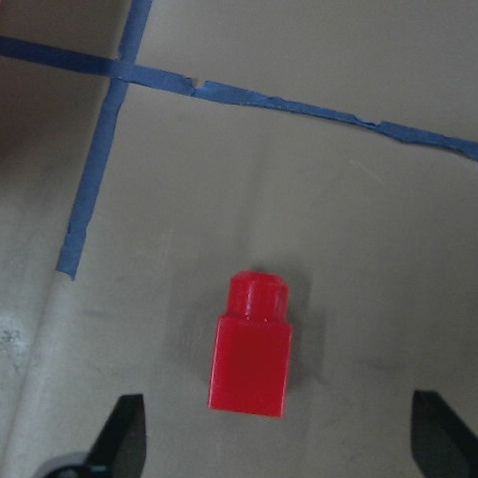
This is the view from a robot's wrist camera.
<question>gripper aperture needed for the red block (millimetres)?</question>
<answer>Roughly 31 mm</answer>
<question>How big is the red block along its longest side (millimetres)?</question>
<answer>Roughly 57 mm</answer>
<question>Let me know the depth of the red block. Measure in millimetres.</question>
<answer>Roughly 188 mm</answer>
